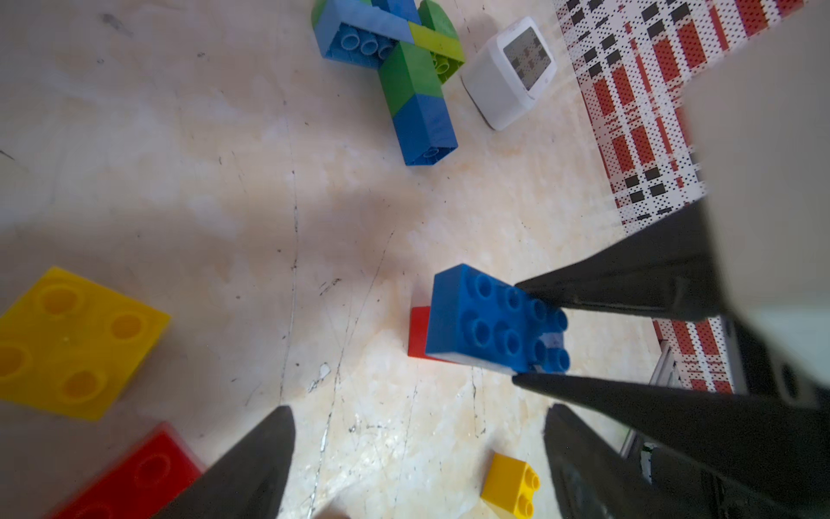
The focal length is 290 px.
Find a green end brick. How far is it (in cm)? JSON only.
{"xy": [407, 69], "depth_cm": 21.2}
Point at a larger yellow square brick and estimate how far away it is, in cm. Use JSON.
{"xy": [79, 336], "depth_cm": 8.4}
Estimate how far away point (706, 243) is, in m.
0.084
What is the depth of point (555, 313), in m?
0.128
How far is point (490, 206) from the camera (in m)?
0.296
